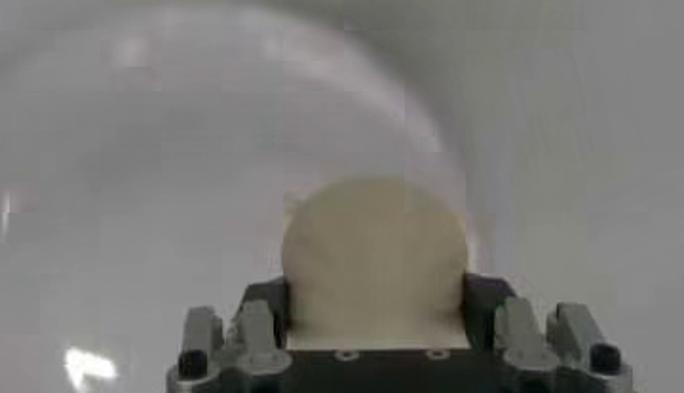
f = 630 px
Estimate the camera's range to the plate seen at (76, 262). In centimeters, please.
Approximately 35.5 cm
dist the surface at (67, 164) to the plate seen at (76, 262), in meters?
Approximately 0.056 m
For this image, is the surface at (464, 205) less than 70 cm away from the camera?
Yep
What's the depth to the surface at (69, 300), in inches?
Approximately 14.0 in
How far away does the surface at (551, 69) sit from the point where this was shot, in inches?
Approximately 16.4 in
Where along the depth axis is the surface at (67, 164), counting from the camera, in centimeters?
Approximately 34.7 cm
